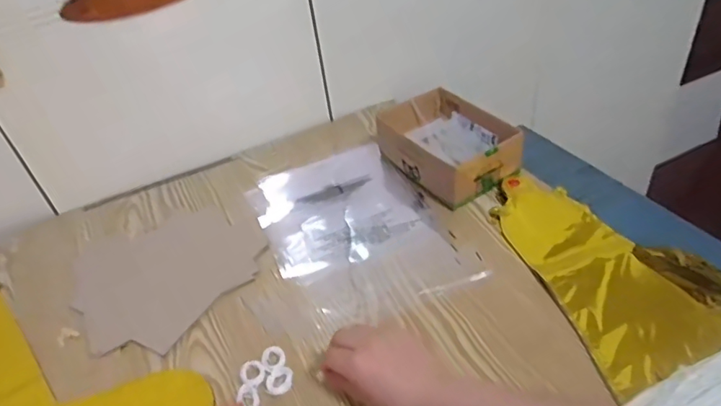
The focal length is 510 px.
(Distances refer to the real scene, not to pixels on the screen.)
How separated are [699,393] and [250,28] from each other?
711mm

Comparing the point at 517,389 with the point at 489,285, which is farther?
the point at 489,285

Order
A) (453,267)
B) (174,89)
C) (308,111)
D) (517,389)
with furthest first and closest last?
(308,111) > (174,89) > (453,267) > (517,389)

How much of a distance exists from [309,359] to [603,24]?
1.292 m

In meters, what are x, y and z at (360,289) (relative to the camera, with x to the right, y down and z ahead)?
(0.000, 0.102, 0.597)

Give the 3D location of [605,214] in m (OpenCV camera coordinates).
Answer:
(0.345, 0.016, 0.719)

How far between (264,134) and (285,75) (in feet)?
0.340

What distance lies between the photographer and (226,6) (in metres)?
0.738

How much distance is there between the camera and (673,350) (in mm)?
499

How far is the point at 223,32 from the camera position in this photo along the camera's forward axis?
2.481 feet

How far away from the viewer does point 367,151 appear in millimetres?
791

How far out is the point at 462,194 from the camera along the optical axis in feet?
2.193

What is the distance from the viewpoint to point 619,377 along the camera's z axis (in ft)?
1.553

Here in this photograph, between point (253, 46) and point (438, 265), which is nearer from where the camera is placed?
point (438, 265)

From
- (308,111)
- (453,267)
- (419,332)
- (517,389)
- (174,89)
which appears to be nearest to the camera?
(517,389)

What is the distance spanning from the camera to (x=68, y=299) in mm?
630

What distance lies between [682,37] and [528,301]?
1.116 meters

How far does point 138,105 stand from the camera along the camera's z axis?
74.6 centimetres

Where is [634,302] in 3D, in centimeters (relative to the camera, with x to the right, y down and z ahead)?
(28.8, 10.5, 53.7)

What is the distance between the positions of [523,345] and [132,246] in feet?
1.710

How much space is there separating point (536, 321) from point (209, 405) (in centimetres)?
34.6

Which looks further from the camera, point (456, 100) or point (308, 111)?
point (308, 111)

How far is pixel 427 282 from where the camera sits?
598mm
